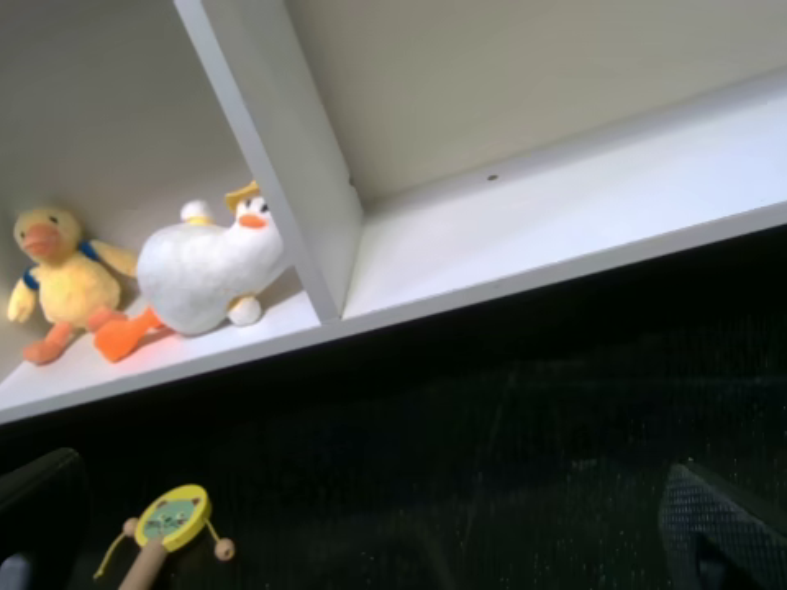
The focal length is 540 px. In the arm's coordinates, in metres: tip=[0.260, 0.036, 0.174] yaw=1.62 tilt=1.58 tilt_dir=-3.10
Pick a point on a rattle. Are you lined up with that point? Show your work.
Rattle: at (166, 525)
Spot straight below the gripper: below the picture
Error right in the picture ≈ -0.187 m
Error up in the picture ≈ 0.157 m
Picture right, in the arm's axes = (cos(yaw), sin(yaw)) = (cos(1.62), sin(1.62)) = (-0.049, 0.999)
Picture up, in the arm's axes = (-sin(yaw), cos(yaw)) = (-0.999, -0.049)
Move = error right · picture right + error up · picture up = -0.187 · (-0.049, 0.999) + 0.157 · (-0.999, -0.049) = (-0.148, -0.195) m
New position = tip + move = (0.260, 0.036) + (-0.148, -0.195) = (0.112, -0.159) m
Distance to move = √((-0.148)² + (-0.195)²) = 0.245 m
Lined up (within 0.02 m)? 0.245 ≥ 0.02, so no
